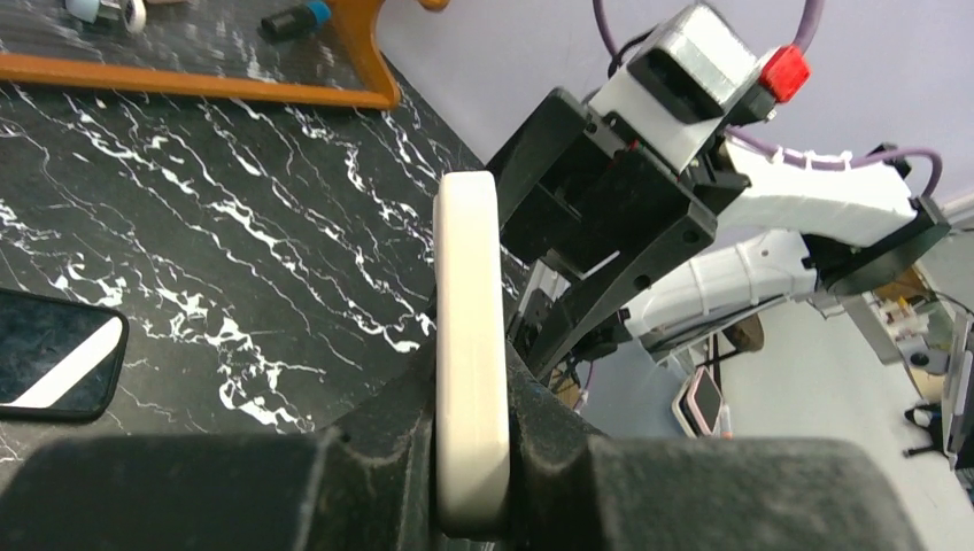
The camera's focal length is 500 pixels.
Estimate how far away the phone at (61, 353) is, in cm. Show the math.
Real span ≈ 7.7 cm
Edge pixels: (59, 421), (64, 301)
Span in the image = √((64 - 59)² + (421 - 301)²) = 120 px
Distance = focal length × real span / span in the image = 500 × 7.7 / 120 = 32.1 cm
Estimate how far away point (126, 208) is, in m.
0.386
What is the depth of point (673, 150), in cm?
24.3
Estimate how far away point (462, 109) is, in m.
0.790
